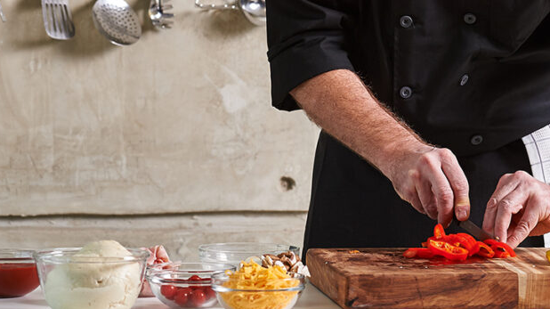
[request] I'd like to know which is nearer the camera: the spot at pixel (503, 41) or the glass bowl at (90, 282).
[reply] glass bowl at (90, 282)
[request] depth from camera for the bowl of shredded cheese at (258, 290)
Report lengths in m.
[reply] 1.90
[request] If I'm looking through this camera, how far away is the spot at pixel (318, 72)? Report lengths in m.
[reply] 2.56
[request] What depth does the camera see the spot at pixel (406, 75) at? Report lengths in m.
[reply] 2.73
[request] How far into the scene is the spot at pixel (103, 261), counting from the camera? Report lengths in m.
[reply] 1.91
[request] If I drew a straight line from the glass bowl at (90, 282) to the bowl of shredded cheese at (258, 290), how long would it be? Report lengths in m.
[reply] 0.26
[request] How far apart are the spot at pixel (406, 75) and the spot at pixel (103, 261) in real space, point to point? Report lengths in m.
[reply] 1.04
